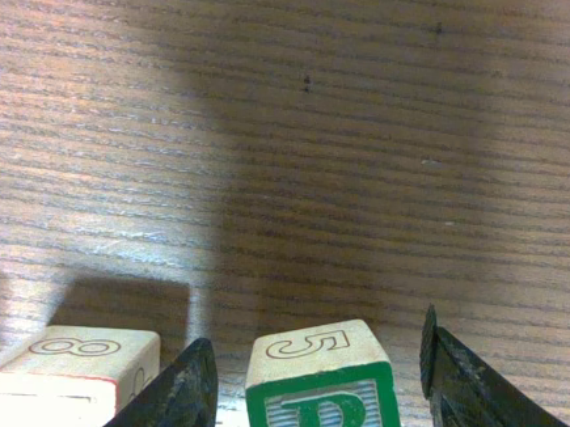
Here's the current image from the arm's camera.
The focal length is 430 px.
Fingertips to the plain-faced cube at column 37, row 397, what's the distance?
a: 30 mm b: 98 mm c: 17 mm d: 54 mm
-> d
